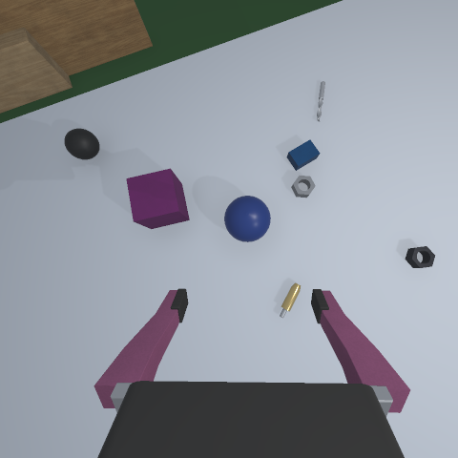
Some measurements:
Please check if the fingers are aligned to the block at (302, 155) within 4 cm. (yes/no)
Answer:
No.
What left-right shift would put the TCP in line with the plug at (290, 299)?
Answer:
5.2 cm right.
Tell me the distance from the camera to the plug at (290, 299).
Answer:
29.6 cm.
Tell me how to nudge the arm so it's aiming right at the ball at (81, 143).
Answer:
21.4 cm left, 7.4 cm up.
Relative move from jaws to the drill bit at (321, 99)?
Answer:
10.3 cm right, 12.7 cm up, 27.2 cm forward.
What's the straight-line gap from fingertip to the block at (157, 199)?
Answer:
17.5 cm.
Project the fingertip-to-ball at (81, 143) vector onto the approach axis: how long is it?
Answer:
19.8 cm.
